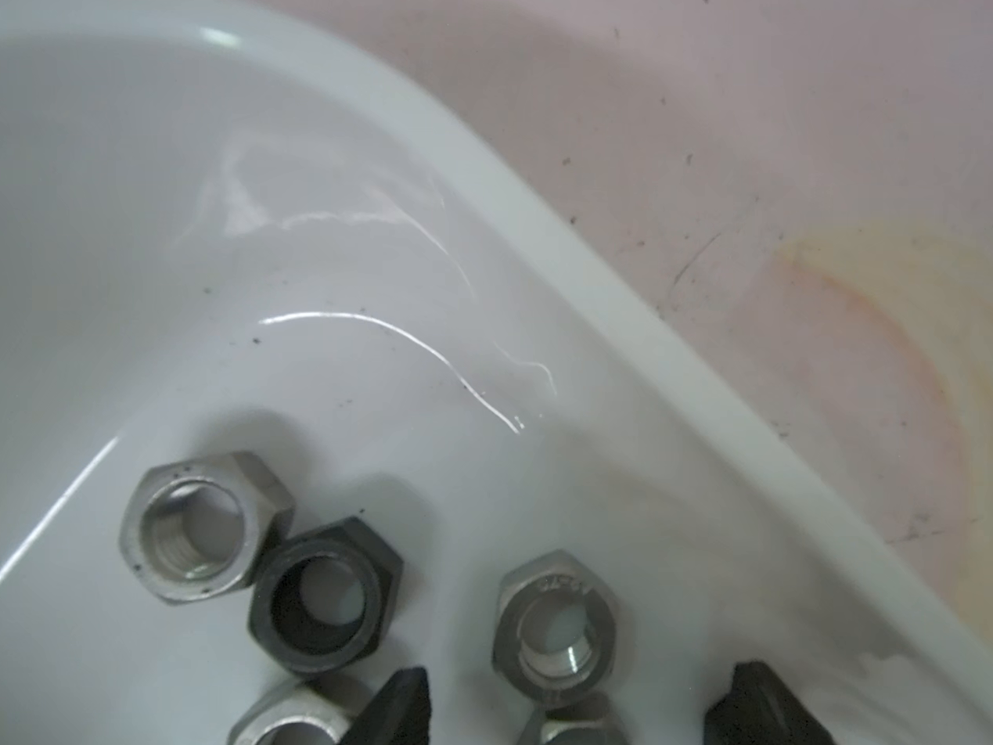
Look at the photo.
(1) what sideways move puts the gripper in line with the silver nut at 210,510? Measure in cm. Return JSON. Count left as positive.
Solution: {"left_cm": 7.0}
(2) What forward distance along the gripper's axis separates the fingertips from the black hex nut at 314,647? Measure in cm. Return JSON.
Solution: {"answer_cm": 0.6}
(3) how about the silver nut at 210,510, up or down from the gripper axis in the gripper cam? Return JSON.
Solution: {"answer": "up"}
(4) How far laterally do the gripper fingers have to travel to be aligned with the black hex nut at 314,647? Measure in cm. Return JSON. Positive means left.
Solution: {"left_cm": 5.0}
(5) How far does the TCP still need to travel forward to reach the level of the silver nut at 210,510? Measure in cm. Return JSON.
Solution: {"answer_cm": 1.7}
